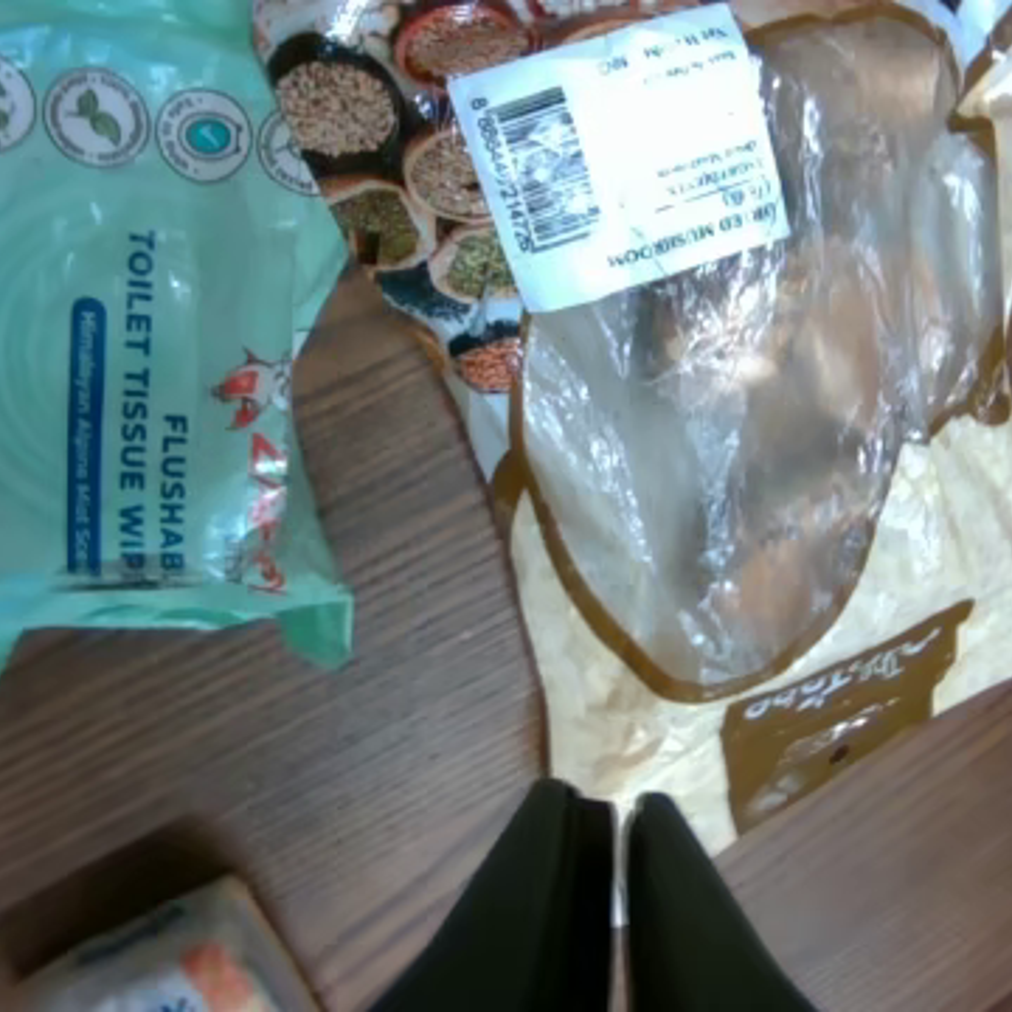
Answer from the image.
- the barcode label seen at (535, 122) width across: 1.1cm
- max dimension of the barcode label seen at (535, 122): 2.3cm
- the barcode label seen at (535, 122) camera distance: 14.4cm
